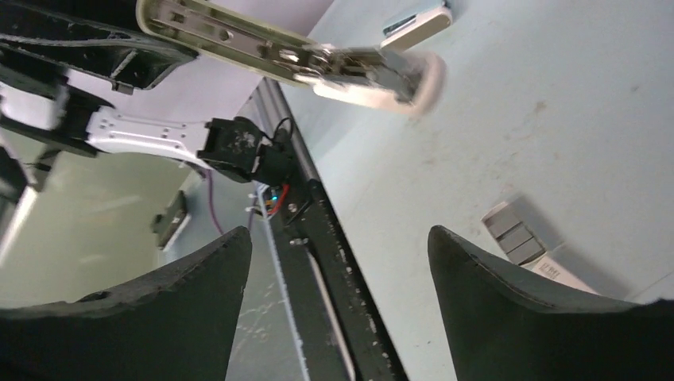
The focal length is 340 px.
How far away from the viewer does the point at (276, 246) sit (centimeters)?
It's 56.0 centimeters away.
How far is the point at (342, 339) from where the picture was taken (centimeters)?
41.4 centimeters, roughly.
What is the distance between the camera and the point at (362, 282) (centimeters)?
The point at (362, 282) sits about 42.6 centimeters away.
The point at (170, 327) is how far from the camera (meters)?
The depth is 0.080 meters.
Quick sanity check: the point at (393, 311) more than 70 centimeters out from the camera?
no
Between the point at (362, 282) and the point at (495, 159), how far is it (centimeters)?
About 21.1 centimeters.
